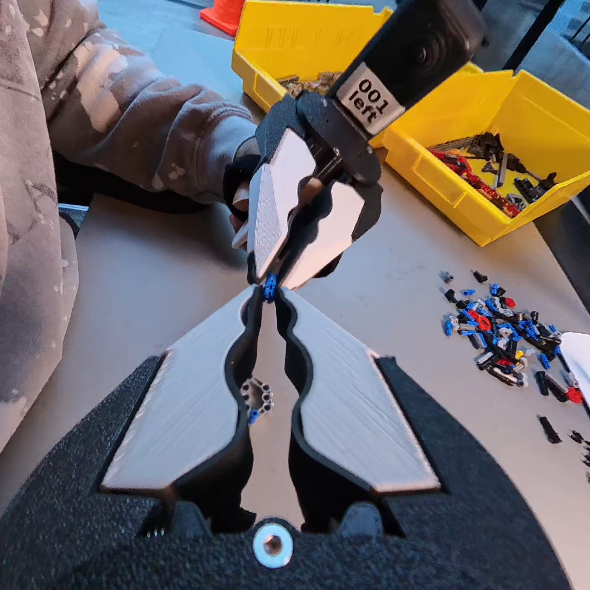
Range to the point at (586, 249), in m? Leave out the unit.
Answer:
0.538
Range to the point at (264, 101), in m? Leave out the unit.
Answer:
0.500
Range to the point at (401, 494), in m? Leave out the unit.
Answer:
0.061
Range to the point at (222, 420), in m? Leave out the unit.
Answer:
0.074
